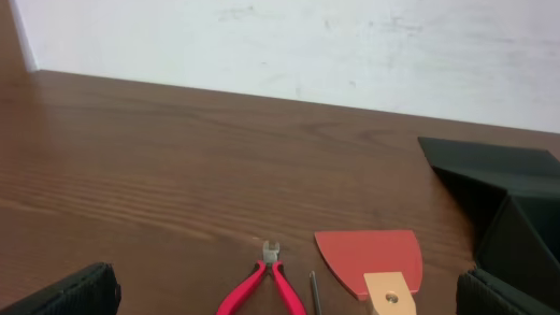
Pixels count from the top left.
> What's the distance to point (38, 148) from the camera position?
~453 millimeters.
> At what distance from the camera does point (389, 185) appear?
~421 millimeters.
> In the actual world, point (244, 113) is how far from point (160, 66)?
~203 millimeters.
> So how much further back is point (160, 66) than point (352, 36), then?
~99 millimeters.
